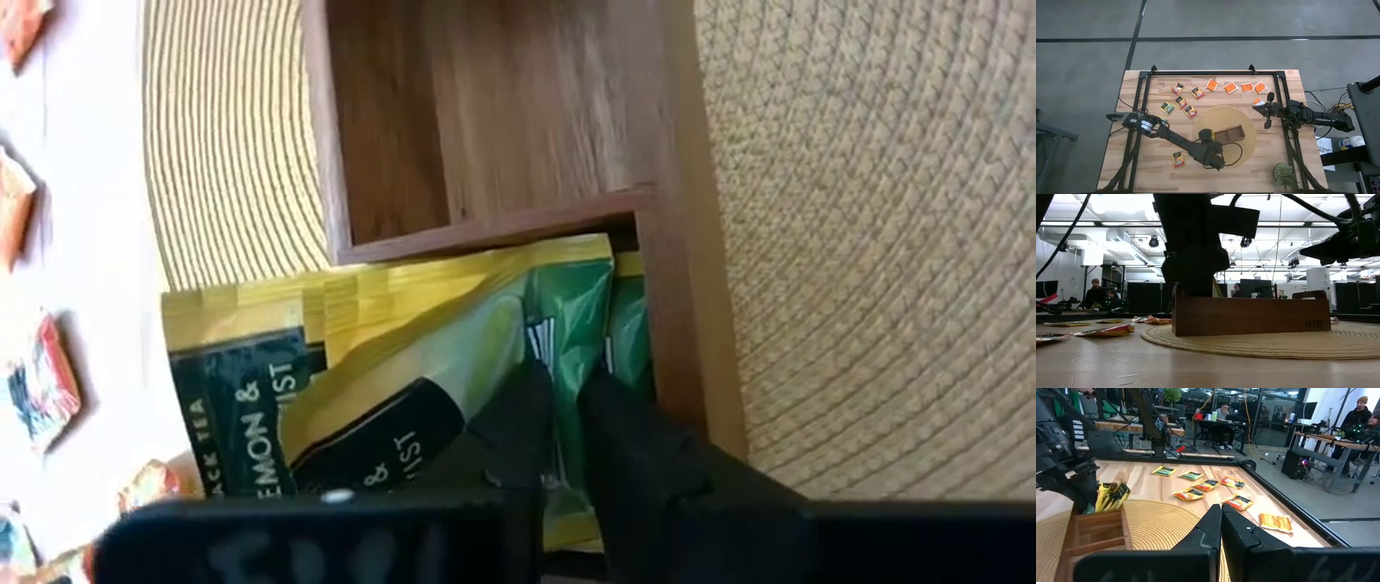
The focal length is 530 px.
Operator: Please say distance from gripper finger tip until the green-and-yellow sachets seen at (405, 351). Use cm.
Robot: Approx. 3.5 centimeters.
